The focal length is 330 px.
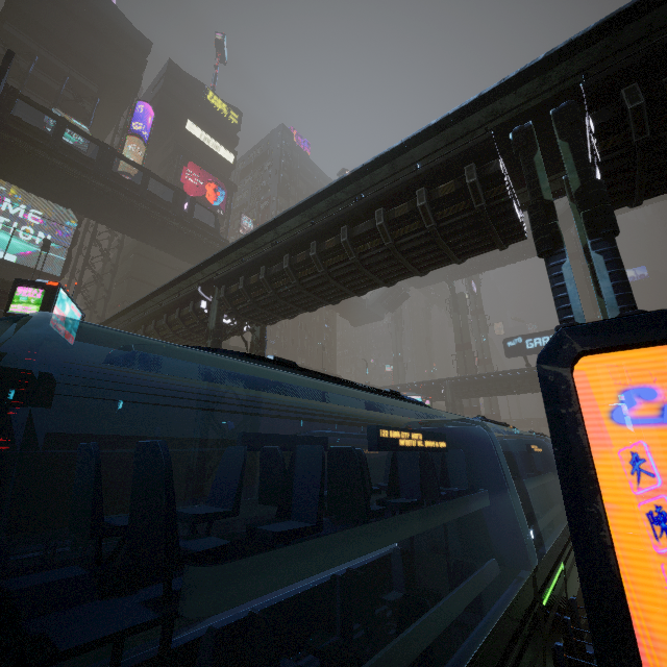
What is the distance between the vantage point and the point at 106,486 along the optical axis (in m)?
21.7

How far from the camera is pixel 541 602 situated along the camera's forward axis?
6363mm

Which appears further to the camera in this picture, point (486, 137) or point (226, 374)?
point (486, 137)

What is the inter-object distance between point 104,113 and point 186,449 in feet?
151

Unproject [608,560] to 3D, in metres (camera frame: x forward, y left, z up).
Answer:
(1.47, -1.21, -1.00)

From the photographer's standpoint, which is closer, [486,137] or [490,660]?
[490,660]

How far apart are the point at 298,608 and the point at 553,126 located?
11.1 metres

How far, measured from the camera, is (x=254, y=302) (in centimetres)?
1417

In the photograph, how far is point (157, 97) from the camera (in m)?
43.7

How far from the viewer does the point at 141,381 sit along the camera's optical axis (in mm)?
24406

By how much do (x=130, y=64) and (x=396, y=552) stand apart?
5866cm

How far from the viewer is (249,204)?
61.4m

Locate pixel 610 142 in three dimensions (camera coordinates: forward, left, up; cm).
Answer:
(699, -580, 401)

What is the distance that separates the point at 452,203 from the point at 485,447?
6.21m

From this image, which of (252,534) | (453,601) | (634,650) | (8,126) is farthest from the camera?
(8,126)

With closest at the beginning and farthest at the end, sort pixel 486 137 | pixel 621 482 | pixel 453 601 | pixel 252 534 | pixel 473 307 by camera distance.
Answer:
pixel 252 534
pixel 453 601
pixel 621 482
pixel 486 137
pixel 473 307

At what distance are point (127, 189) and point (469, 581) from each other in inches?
1282

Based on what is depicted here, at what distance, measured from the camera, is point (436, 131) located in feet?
28.4

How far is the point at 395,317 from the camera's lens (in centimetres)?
6812

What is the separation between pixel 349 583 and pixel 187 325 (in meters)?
15.1

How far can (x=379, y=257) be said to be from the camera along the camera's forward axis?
10.7 meters

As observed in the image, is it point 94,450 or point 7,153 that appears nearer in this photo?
point 94,450

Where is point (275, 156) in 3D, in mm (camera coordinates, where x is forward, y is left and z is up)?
(60281, 10455, 31930)
